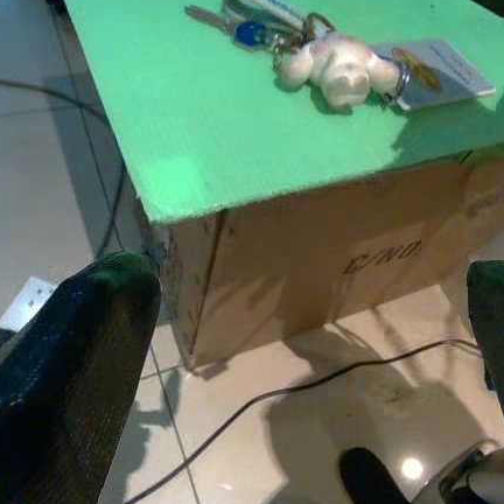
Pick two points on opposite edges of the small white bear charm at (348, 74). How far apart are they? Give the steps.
Actual size ≈ 4.3 cm
Edge pixels: (298, 51), (387, 93)
Size in pixels = √((387 - 298)² + (93 - 51)²) = 98 px
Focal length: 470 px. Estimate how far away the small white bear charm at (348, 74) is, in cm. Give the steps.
Distance from the camera = focal length · actual size / size in pixels = 470 · 4.3 / 98 = 20.6 cm
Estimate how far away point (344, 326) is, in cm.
78.8
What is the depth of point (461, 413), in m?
0.769
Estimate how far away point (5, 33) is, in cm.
90.5
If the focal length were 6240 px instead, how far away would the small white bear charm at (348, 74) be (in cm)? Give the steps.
Distance from the camera = focal length · actual size / size in pixels = 6240 · 4.3 / 98 = 273.8 cm
